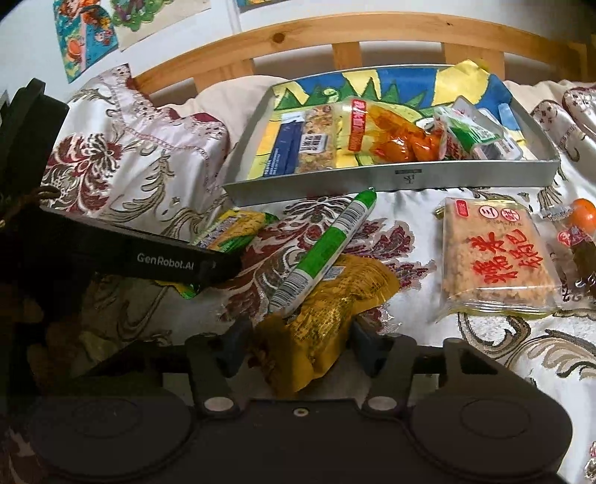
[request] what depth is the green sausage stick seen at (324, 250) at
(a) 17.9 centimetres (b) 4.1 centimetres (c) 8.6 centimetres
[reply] (a) 17.9 centimetres
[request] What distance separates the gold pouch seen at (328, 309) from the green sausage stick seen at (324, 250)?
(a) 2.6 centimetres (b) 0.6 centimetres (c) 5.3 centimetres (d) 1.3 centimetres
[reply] (c) 5.3 centimetres
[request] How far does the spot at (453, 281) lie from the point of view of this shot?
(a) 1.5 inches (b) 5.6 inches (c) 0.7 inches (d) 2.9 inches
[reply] (b) 5.6 inches
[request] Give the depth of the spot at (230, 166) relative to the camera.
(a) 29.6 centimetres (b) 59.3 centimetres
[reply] (a) 29.6 centimetres
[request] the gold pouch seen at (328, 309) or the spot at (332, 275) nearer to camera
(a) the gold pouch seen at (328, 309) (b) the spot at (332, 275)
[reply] (a) the gold pouch seen at (328, 309)
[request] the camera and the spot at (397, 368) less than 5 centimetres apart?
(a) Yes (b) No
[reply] (b) No
